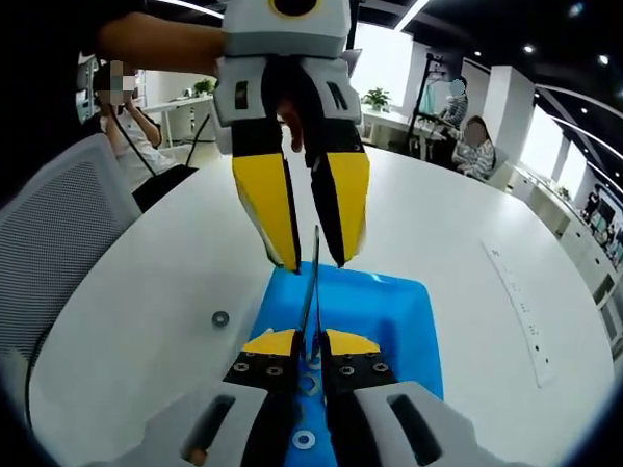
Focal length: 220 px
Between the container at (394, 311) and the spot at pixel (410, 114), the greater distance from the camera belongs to the spot at pixel (410, 114).
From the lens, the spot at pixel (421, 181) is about 508 mm away.
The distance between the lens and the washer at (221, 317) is 172 mm.
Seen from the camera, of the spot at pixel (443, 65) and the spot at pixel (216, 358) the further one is the spot at pixel (443, 65).
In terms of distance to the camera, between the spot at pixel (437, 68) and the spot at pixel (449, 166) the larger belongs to the spot at pixel (449, 166).
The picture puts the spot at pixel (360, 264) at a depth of 249 mm.
